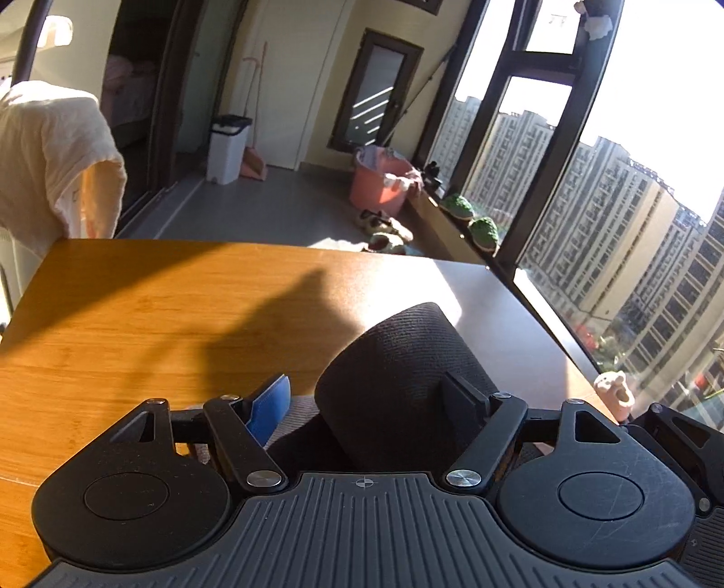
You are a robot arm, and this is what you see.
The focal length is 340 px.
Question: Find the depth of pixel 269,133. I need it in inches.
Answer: 80 inches or so.

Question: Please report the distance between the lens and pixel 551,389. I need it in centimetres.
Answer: Maybe 31 centimetres.

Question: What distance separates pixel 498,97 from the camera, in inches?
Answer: Roughly 59 inches.

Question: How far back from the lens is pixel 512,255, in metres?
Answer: Depth: 1.34 metres.

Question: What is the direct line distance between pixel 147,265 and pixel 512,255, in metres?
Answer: Approximately 1.36 metres.

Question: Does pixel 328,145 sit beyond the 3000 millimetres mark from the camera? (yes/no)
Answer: no

